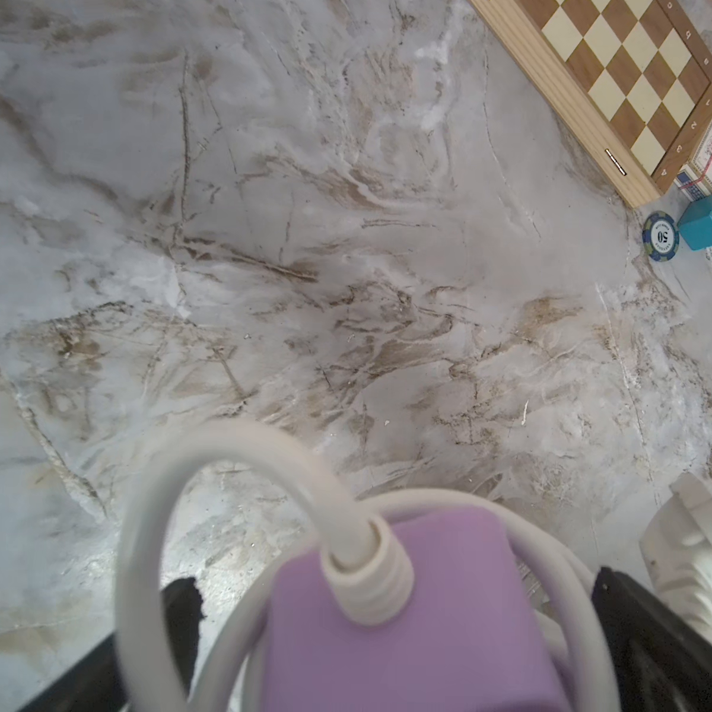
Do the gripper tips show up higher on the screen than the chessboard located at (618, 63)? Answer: no
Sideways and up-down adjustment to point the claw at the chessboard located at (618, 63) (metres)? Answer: 0.161 right and 0.144 up
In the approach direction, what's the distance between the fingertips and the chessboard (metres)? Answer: 0.296
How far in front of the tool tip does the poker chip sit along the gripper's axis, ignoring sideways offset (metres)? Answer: 0.295
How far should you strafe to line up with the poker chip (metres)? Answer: 0.227 right
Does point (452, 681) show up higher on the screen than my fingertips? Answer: no
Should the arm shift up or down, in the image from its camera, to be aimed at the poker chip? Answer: up
